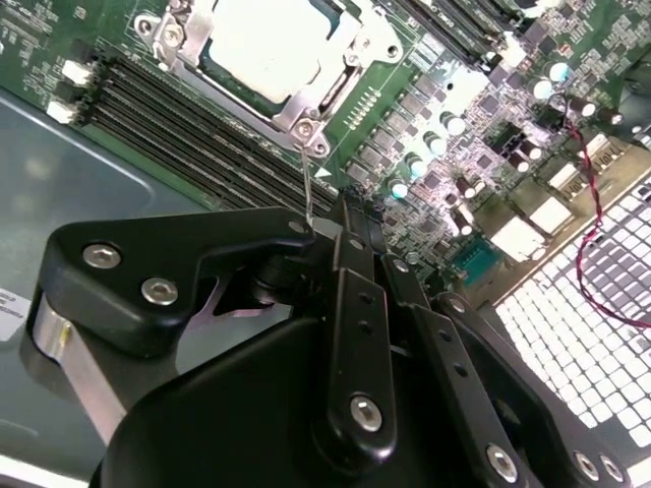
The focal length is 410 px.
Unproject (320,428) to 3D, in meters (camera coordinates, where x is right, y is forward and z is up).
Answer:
(0.000, 0.061, -0.028)

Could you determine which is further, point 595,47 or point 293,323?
point 595,47

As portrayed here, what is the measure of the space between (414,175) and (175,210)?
0.401 ft

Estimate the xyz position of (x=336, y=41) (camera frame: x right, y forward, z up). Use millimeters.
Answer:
(5, 173, 86)

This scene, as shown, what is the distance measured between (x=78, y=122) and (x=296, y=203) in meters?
0.108

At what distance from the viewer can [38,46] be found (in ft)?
0.585

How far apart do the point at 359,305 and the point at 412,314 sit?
0.018m

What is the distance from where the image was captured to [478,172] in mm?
210

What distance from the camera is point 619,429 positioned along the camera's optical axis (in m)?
0.134

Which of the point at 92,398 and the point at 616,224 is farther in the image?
the point at 616,224

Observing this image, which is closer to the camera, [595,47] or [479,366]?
[479,366]

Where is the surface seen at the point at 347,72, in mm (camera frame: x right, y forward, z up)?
(11, 181, 76)

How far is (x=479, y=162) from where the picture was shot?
0.206 meters

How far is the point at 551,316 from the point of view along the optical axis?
0.178 m

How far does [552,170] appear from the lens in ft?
0.653

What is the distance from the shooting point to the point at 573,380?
0.156 m

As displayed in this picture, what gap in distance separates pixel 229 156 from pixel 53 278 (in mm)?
144

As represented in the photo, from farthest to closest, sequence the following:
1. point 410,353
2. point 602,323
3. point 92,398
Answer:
point 602,323
point 410,353
point 92,398

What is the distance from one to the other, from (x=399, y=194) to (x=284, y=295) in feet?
0.377

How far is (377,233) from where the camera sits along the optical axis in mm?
139

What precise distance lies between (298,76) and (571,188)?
143 millimetres

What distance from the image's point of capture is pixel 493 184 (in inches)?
8.41

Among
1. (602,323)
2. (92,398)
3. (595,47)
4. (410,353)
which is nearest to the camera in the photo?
(92,398)
